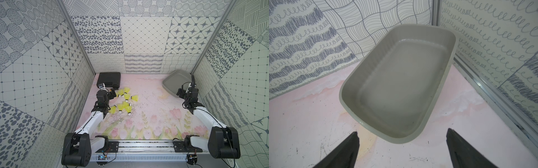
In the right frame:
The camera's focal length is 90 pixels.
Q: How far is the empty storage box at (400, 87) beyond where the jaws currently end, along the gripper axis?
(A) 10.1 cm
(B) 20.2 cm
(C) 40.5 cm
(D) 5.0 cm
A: (B) 20.2 cm
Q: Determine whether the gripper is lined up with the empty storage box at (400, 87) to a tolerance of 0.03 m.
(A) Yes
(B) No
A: (B) No
